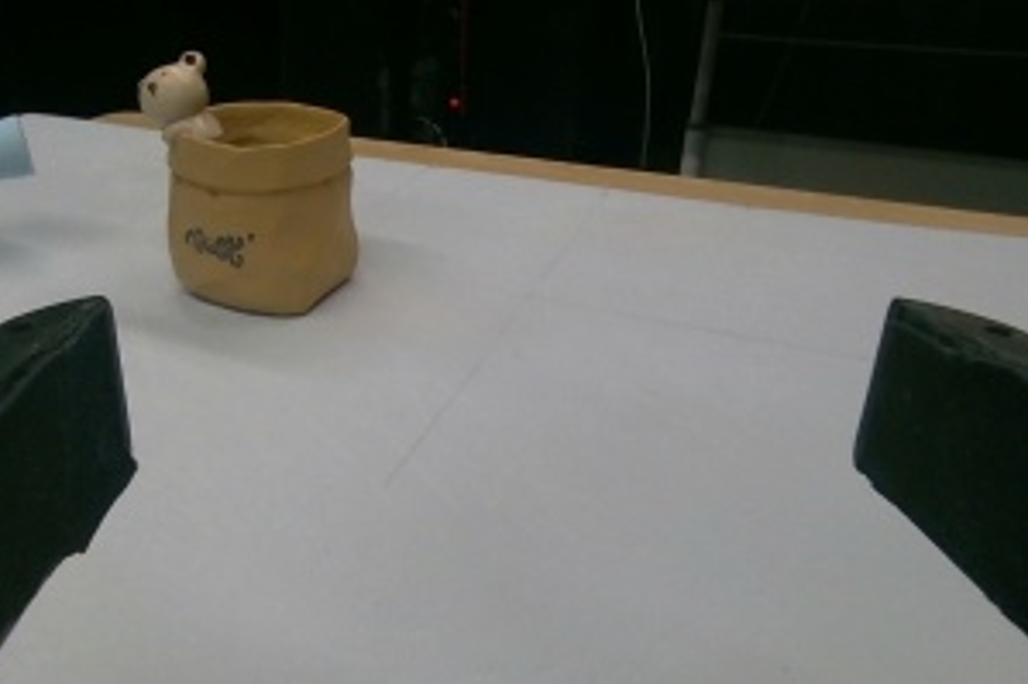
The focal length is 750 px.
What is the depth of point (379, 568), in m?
0.199
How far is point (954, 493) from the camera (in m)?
0.078
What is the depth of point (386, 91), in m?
1.891
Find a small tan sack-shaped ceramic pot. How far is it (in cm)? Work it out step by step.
Pixel: (259, 201)
Opposite edges: (170, 209), (348, 209)
Apparent span = 348 - 170 = 178 px
Physical span ≈ 7.6 cm
Depth = focal length · physical span / apparent span = 750 · 7.6 / 178 = 32.0 cm
